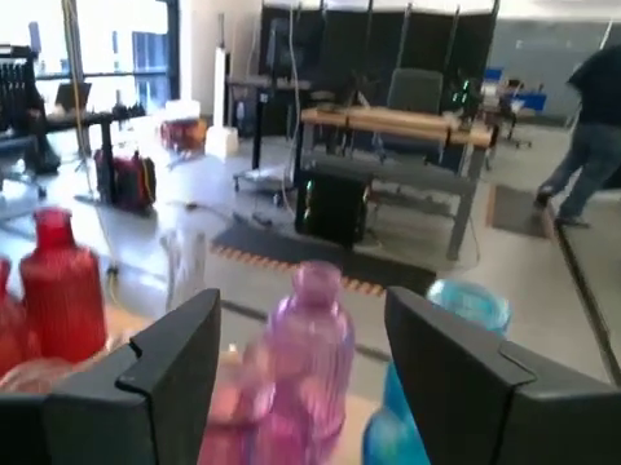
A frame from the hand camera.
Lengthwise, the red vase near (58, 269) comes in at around 129 mm.
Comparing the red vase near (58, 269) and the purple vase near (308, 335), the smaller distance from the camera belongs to the purple vase.
